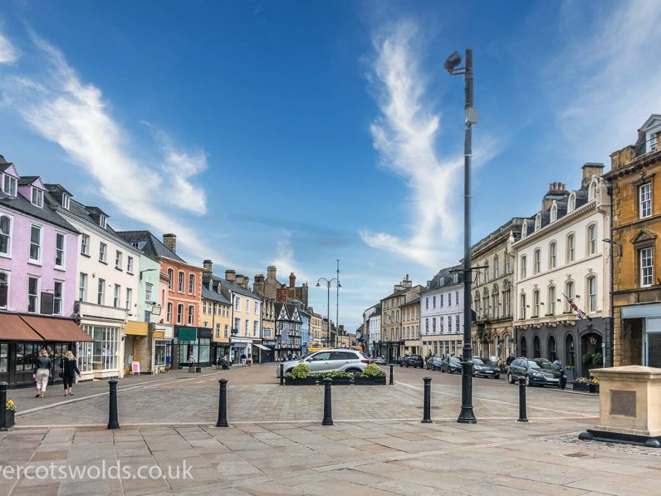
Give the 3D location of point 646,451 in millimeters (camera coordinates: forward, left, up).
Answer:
(10395, -5167, -3327)

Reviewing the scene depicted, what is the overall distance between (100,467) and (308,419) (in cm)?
655

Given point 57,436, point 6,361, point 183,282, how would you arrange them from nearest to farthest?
point 57,436, point 6,361, point 183,282

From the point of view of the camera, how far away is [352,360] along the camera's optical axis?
29.6 meters

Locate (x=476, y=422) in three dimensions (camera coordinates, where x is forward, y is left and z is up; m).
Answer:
(14.26, -3.26, -3.91)

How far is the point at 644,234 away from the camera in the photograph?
31.8 m

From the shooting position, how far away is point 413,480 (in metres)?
8.16

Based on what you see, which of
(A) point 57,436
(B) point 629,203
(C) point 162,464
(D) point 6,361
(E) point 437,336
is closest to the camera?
(C) point 162,464

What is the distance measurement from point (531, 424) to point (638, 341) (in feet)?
73.9

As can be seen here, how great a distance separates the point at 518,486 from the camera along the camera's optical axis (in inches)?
308

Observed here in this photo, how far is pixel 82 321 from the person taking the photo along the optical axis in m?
33.1

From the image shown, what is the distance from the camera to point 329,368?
1165 inches

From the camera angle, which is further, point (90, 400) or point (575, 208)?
point (575, 208)

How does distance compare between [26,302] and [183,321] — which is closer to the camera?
[26,302]

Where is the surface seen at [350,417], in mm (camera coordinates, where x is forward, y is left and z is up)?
(15466, -474, -4112)

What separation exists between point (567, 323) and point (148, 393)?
27.7m

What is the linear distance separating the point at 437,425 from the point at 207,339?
4913cm

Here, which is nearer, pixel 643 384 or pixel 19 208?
pixel 643 384

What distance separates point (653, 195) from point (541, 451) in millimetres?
25363

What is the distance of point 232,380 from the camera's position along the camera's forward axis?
3290 centimetres

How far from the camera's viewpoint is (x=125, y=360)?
4267 centimetres

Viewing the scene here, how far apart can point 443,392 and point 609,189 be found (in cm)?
1779

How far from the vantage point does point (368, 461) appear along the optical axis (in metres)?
9.50
